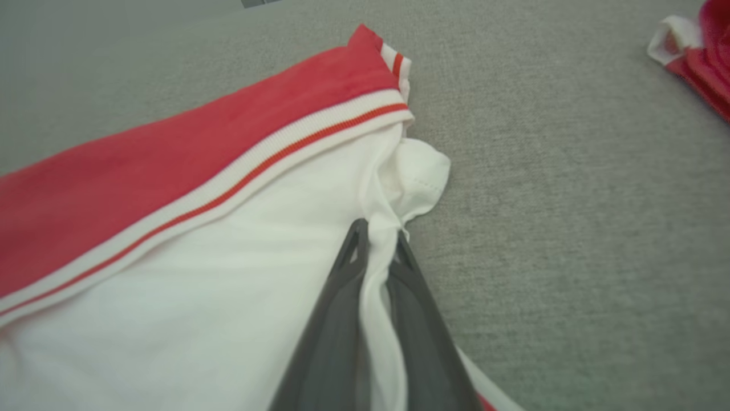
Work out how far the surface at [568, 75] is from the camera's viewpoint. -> 0.123 m
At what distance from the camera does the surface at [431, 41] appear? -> 0.155 m
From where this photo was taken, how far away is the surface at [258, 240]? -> 0.105 m
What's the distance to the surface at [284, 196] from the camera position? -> 0.110 m
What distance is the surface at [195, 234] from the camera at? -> 0.112 m
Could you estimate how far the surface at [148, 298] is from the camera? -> 0.100 m
